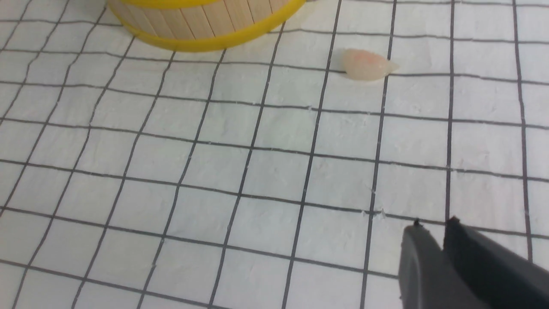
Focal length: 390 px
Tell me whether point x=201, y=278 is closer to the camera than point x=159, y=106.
yes
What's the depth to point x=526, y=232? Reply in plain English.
The camera sees point x=526, y=232 at a depth of 0.245 m.
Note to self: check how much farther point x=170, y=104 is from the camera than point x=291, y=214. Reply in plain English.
Relative to the camera, point x=170, y=104 is deeper than point x=291, y=214 by 0.062 m.
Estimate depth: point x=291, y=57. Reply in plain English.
Point x=291, y=57 sits 0.340 m from the camera.
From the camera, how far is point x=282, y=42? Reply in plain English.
From the lens, point x=282, y=42 is about 0.349 m away.
